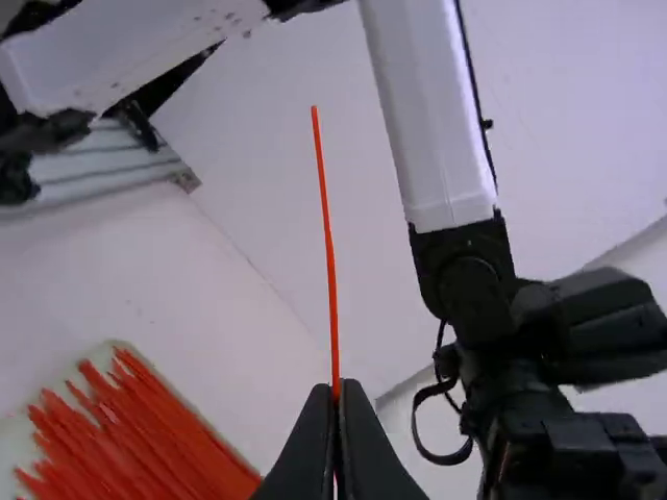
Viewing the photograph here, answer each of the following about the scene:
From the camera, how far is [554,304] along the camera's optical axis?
25.0 centimetres

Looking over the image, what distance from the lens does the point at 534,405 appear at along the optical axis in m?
0.210

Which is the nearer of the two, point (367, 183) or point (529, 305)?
point (529, 305)

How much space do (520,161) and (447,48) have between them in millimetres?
602

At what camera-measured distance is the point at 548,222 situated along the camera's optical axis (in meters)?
0.787

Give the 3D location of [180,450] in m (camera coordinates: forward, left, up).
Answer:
(0.439, 0.167, -0.212)

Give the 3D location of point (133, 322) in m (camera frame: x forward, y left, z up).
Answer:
(0.504, 0.249, -0.084)

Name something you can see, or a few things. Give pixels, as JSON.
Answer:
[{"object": "strap", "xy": [329, 252]}]

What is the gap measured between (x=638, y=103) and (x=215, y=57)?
29.80 inches

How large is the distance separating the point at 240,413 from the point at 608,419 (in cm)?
47.3

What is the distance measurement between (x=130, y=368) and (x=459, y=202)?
401 millimetres

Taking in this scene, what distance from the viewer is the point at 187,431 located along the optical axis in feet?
1.515

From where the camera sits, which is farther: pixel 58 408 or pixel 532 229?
pixel 532 229

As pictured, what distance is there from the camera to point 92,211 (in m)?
0.563

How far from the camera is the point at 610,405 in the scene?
0.592m

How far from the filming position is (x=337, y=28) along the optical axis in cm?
71.7

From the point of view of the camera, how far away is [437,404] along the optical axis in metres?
0.829

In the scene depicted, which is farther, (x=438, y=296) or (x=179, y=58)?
(x=179, y=58)
